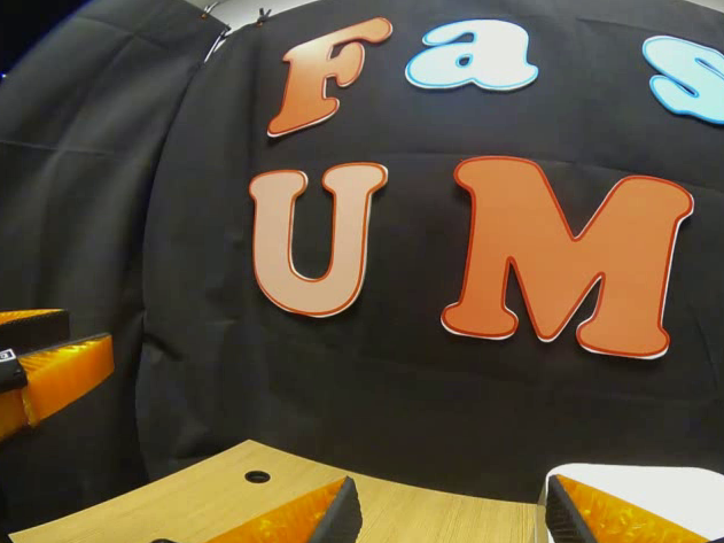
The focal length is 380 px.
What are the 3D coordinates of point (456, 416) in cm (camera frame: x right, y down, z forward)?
(14.3, 25.9, 52.4)

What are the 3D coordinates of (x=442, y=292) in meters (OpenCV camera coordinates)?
(0.116, 0.033, 0.524)

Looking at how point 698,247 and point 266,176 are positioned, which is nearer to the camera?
point 698,247

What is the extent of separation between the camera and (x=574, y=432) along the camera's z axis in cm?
42.9

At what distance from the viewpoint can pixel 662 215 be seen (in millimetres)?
362

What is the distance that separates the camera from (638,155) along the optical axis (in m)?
0.38

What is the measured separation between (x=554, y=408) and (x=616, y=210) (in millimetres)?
336

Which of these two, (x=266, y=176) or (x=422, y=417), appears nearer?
(x=422, y=417)

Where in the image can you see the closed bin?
(721, 502)

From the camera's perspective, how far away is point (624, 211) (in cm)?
38.9

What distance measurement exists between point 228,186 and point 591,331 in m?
0.76

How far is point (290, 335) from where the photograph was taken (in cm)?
68.6

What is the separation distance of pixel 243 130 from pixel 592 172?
0.71 metres

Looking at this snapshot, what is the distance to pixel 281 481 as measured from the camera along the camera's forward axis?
0.60 meters

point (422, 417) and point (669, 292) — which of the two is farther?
point (422, 417)

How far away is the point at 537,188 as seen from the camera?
0.45 meters

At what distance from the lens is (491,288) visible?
48.3 cm

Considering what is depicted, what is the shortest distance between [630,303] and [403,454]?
1.572ft
